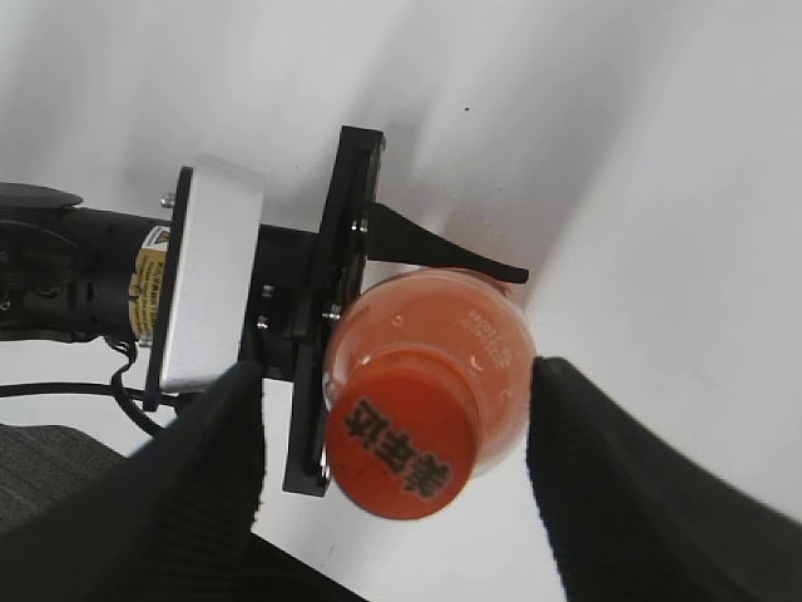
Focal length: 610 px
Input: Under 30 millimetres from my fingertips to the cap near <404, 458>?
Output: Yes
